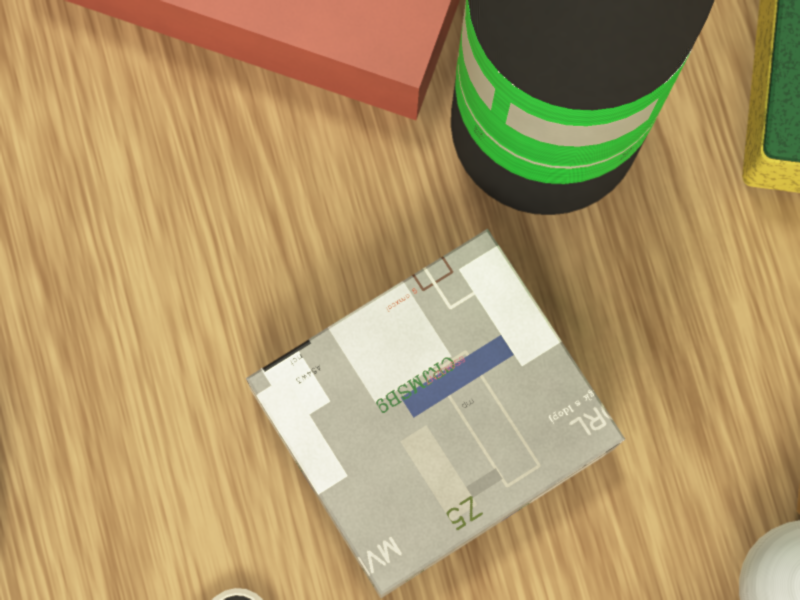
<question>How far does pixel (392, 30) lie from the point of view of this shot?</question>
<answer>Roughly 57.7 cm.</answer>
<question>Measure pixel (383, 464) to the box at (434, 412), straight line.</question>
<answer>Roughly 2.1 cm.</answer>
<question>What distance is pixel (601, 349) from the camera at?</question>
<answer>Roughly 59.5 cm.</answer>
